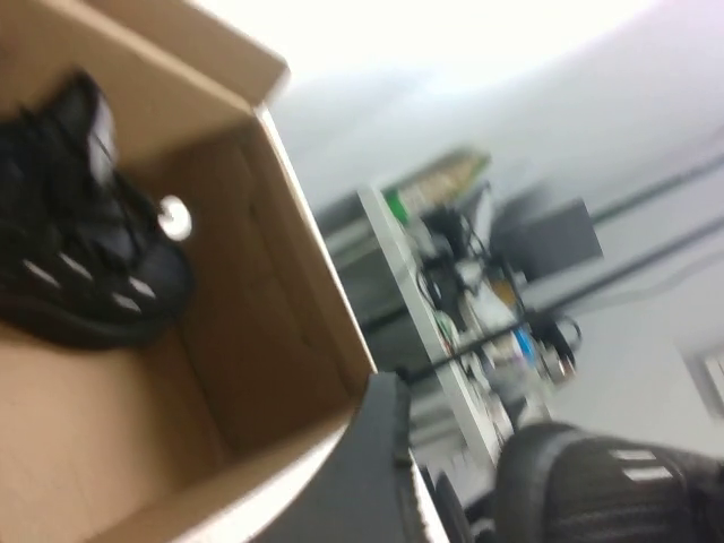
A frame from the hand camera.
Need depth of the twin black sneaker @ (x=80, y=272) from the camera.
A) 1.31 m
B) 0.17 m
C) 0.33 m
D) 0.66 m
-> C
The point at (x=690, y=240) — depth?
A) 0.75 m
B) 1.07 m
-> B
Please compute the straight-line distance between the twin black sneaker @ (x=80, y=272) and the point at (x=353, y=203).
A) 0.57 m
B) 2.63 m
C) 1.22 m
D) 0.26 m
-> C
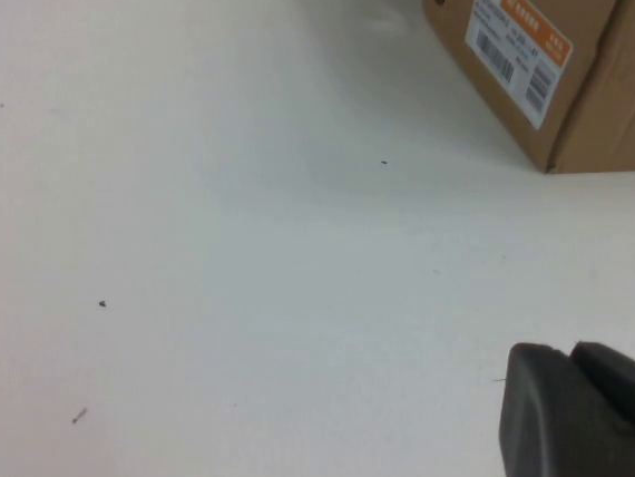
Need depth of the point at (x=525, y=106) from the camera.
A) 0.58 m
B) 0.38 m
-> B
The white printed label @ (x=520, y=45) — depth?
A) 3.49 m
B) 0.80 m
C) 1.67 m
D) 0.38 m
-> D
Please compute the straight-line distance between the white printed label @ (x=520, y=45) and the point at (x=525, y=106).
A) 0.03 m
B) 0.05 m
C) 0.13 m
D) 0.08 m
-> A
